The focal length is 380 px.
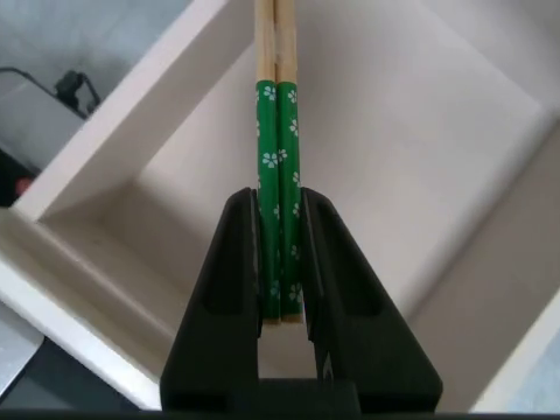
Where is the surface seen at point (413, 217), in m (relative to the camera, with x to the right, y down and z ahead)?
(0.149, 0.008, 0.446)

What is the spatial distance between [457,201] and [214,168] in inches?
11.04

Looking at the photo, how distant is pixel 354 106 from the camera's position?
0.43m

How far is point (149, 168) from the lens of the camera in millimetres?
395

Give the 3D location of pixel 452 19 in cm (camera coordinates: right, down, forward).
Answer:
(18.6, -20.8, 42.9)

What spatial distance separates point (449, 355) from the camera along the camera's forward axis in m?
0.33

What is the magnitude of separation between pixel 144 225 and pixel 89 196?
93mm

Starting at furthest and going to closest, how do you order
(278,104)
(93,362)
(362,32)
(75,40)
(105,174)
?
(75,40)
(362,32)
(105,174)
(93,362)
(278,104)

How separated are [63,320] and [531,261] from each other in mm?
354

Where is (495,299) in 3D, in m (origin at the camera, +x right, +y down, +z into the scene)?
(0.180, 0.075, 0.336)

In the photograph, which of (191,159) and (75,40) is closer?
(191,159)

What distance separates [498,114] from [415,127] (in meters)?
0.10

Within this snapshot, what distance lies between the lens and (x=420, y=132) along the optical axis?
450mm

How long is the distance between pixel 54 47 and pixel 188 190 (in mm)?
538

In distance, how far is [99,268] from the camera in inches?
10.74

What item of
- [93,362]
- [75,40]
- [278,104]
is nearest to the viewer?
[278,104]

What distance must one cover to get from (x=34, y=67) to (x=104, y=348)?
27.87 inches

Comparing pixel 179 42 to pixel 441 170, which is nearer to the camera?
pixel 179 42

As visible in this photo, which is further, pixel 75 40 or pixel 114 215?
pixel 75 40

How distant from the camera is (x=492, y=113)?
459 millimetres

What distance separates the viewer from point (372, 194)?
0.44m

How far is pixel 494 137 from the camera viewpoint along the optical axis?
18.11 inches

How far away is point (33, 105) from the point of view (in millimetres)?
495
